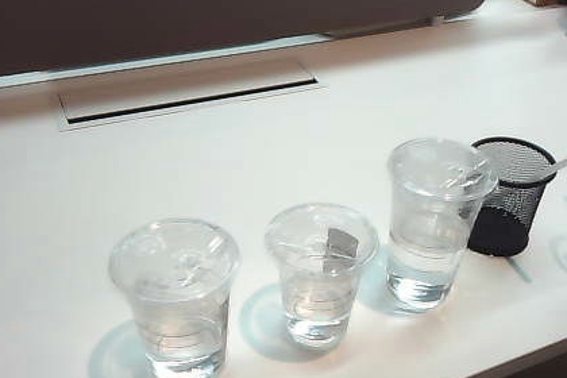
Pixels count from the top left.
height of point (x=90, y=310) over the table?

approx. 0 mm

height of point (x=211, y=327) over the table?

approx. 70 mm

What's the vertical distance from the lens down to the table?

approx. 439 mm

